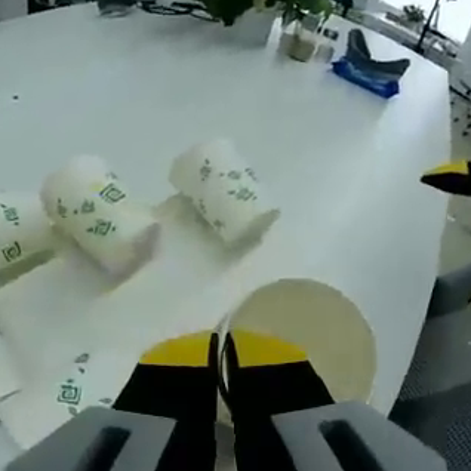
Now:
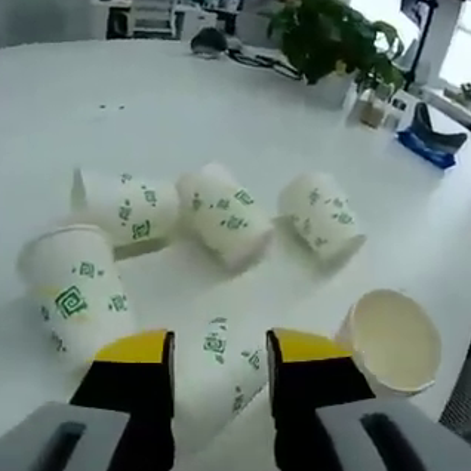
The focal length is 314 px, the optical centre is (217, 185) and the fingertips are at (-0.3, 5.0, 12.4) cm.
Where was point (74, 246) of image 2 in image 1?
out of view
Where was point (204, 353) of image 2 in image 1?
[58, 405]
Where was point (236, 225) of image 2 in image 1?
[104, 231]
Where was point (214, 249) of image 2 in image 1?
[93, 256]
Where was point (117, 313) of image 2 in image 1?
out of view
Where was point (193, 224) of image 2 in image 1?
[66, 232]
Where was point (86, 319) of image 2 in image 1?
out of view
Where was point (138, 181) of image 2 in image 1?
out of view
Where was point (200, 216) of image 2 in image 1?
[69, 224]
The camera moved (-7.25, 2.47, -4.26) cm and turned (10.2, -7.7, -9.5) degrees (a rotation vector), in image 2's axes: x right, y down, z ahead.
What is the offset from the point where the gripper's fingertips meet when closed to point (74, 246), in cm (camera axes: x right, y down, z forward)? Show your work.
Match in image 1: out of view, so can't triangulate
Estimated depth ≈ 17.2 cm
Right of the camera ≈ -8.6 cm
Down from the camera ≈ 3.7 cm
From the fingertips = (right, down, depth) - fingertips = (-8.6, 3.7, 17.2) - (-0.3, 5.0, 12.4) = (-8.3, -1.3, 4.8) cm
Between the fingers? no
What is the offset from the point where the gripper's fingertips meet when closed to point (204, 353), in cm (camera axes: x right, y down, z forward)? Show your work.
Match in image 1: (58, 405)
Lens distortion: too large to triangulate
Estimated depth ≈ 14.4 cm
Right of the camera ≈ -0.6 cm
Down from the camera ≈ 8.6 cm
From the fingertips = (right, down, depth) - fingertips = (-0.6, 8.6, 14.4) - (-0.3, 5.0, 12.4) = (-0.3, 3.6, 2.0) cm
Between the fingers? no
